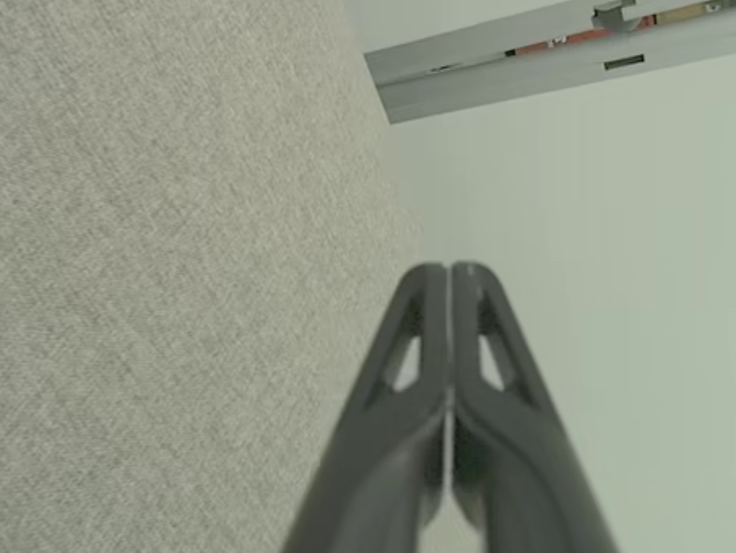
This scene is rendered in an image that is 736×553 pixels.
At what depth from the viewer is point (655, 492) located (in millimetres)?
1001

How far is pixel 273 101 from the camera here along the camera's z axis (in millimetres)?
297

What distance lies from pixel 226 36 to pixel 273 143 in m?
0.04

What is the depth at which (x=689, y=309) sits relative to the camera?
819 millimetres

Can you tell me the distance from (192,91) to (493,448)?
20.3cm

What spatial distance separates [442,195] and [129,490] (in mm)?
624

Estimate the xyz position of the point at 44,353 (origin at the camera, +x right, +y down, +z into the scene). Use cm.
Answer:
(-7.3, 1.7, 18.4)

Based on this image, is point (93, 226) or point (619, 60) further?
point (619, 60)

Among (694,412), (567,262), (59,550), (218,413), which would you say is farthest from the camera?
(694,412)

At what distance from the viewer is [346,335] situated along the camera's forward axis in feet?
1.05

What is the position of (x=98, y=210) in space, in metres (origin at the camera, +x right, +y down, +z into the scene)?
(-0.068, -0.017, 0.205)

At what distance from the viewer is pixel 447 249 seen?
2.707 feet

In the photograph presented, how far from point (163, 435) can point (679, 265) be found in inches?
27.07

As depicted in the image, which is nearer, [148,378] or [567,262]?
[148,378]

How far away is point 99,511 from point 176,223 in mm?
82

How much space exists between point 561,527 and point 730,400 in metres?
0.92

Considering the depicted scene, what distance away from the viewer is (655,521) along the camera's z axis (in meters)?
1.03

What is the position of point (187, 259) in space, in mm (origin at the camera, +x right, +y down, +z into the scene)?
(-52, -5, 235)

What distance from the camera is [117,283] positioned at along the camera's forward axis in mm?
208

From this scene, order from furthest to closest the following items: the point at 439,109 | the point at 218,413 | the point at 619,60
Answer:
the point at 439,109 → the point at 619,60 → the point at 218,413

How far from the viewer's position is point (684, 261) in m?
0.79

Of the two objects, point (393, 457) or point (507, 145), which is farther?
point (507, 145)

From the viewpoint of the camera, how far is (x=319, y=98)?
0.34 meters
